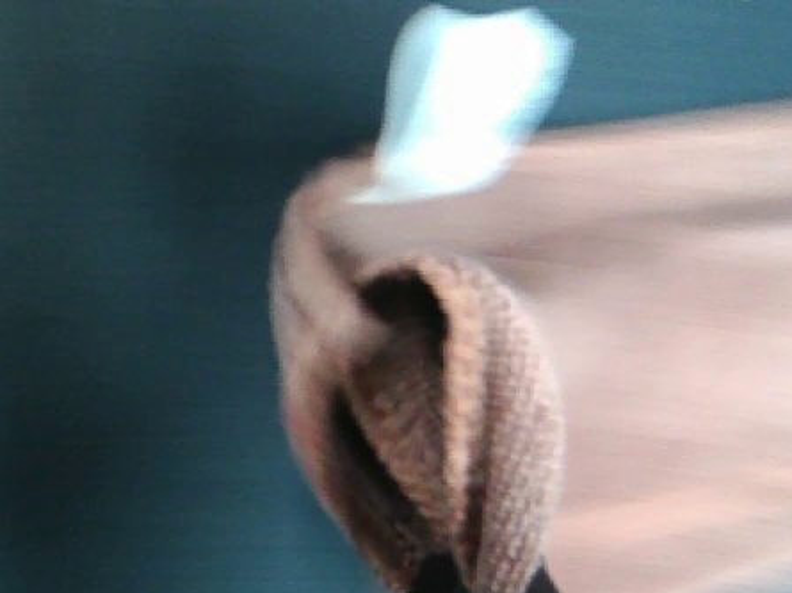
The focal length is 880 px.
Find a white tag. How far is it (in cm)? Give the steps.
Position in the image: (452, 63)
Endpoints: (388, 89), (532, 129)
Size in pixels = √((532 − 388)² + (129 − 89)²) = 149 px
Actual size ≈ 3.8 cm
Depth = focal length × actual size / size in pixels = 880 × 3.8 / 149 = 22.4 cm
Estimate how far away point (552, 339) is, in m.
0.222
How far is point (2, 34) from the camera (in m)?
0.180
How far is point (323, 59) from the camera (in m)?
0.206
